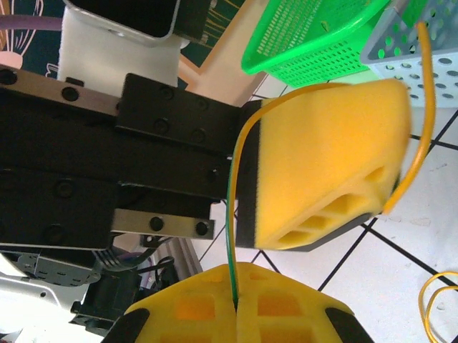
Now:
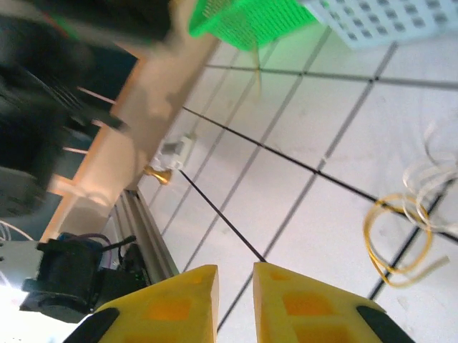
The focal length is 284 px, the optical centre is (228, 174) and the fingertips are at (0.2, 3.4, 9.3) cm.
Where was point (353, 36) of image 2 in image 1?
[416, 96]
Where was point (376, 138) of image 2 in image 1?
[435, 205]
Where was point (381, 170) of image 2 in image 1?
[439, 240]
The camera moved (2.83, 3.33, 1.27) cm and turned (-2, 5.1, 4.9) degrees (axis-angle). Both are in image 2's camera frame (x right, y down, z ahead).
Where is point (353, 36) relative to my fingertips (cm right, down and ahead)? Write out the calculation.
In image 1: (416, 96)
Lens distortion: small
Corrected for the turn = (416, 96) rotated by (2, -5.1, -4.9) degrees = (376, 75)
Parallax in y = 75 - 36 = 39 px
Pixels from centre = 75 - 174 = -99 px
Depth = (focal length × move down - pixels from centre × move ahead) / parallax = (284 × 3.33 - (-99) × 1.27) / 39 = (945.72 - (-125.73)) / 39 = 1071.45 / 39 = 27.5 cm
Right of the camera ≈ 12.2 cm
Down from the camera ≈ -13.6 cm
Offset = (right, down, depth) - fingertips = (12.2, -13.6, 27.5) - (0.2, 3.4, 9.3) = (12.0, -17.0, 18.2) cm
Would closing now pinch that exact spot? no
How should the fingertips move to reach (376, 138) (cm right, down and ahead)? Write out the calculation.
In image 1: (435, 205)
Lens distortion: small
Corrected for the turn = (435, 205) rotated by (2, -5.1, -4.9) degrees = (400, 178)
Parallax in y = 178 - 138 = 40 px
Pixels from centre = 178 - 174 = 4 px
Depth = (focal length × move down - pixels from centre × move ahead) / parallax = (284 × 3.33 - 4 × 1.27) / 40 = (945.72 - 5.08) / 40 = 940.64 / 40 = 23.5 cm
Right of the camera = (x - centre x) × depth / focal length = (376 - 228) × 23.5 / 284 = 12.2 cm
Down from the camera = (y - centre y) × depth / focal length = (138 - 174) × 23.5 / 284 = -3.0 cm
Offset = (right, down, depth) - fingertips = (12.2, -3.0, 23.5) - (0.2, 3.4, 9.3) = (12.0, -6.4, 14.2) cm
Would closing now pinch that exact spot? no
